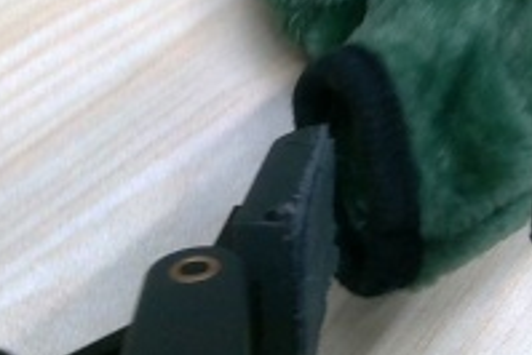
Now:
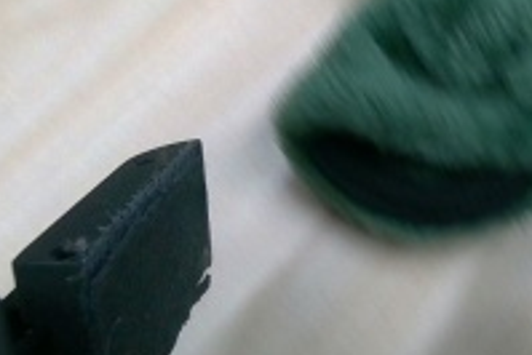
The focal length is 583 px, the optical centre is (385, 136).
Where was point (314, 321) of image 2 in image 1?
out of view
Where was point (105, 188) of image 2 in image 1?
on the gripper
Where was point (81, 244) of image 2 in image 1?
on the gripper
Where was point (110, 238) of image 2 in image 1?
on the gripper
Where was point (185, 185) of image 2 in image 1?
on the gripper
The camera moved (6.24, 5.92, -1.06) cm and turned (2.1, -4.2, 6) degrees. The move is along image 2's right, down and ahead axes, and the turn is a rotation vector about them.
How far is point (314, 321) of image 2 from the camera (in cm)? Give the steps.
Match in image 1: out of view, so can't triangulate
Depth by eye ~ 12.0 cm
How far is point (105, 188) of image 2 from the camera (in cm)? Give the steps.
Match in image 1: it moves with the camera, so can't triangulate
Depth by eye ~ 7.4 cm
